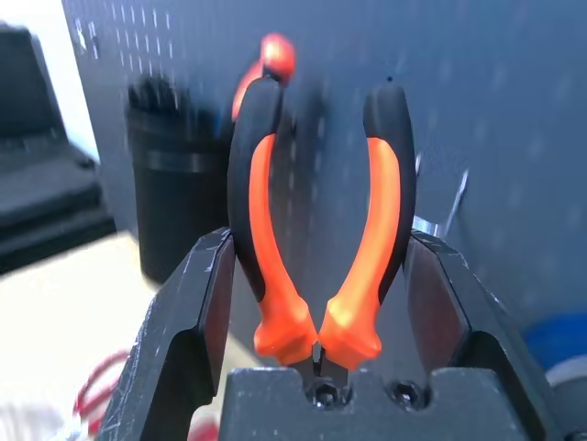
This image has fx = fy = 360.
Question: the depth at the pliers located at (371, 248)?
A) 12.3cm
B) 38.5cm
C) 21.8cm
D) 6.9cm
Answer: A)

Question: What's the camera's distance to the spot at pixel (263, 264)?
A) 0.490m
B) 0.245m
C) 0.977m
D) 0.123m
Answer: D)

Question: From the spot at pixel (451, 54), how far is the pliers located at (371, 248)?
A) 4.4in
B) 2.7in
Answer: A)

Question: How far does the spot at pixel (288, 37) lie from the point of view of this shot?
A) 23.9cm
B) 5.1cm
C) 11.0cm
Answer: A)

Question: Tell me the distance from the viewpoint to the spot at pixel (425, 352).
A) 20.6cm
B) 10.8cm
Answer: B)

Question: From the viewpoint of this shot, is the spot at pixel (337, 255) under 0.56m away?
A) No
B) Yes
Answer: B)

